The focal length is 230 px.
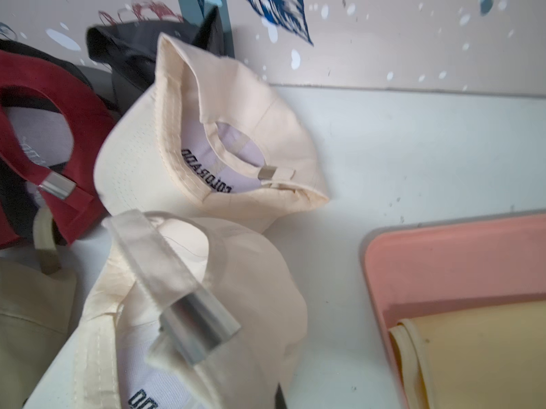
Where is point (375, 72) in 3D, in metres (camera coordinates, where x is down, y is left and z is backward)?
(-0.215, -0.177, -0.409)

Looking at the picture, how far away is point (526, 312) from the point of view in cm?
20.1

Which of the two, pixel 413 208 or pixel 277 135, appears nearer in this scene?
pixel 413 208

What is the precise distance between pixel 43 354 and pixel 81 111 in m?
0.21

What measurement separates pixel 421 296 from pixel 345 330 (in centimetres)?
7.6

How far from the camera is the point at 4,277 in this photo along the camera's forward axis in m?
0.18

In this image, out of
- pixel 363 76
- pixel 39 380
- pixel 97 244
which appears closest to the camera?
pixel 39 380

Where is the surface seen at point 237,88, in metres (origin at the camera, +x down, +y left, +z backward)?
(-0.137, 0.046, -0.287)

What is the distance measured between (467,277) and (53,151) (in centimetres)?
52.2

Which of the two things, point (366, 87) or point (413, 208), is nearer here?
point (413, 208)

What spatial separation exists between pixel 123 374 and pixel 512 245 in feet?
1.22

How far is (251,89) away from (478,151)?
0.983 ft

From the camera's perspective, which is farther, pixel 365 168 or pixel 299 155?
pixel 365 168

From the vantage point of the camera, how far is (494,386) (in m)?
0.18

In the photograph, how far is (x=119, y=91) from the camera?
0.33 m

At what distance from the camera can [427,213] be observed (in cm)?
26.6

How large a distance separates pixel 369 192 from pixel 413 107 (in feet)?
0.57

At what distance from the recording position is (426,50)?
0.38 m

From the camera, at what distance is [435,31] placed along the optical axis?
14.15 inches

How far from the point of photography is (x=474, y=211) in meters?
0.27

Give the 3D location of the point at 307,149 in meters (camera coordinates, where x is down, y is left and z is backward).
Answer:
(-0.063, -0.042, -0.285)

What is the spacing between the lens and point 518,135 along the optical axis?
320 millimetres

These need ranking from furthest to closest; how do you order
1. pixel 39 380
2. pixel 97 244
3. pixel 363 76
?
pixel 363 76
pixel 97 244
pixel 39 380
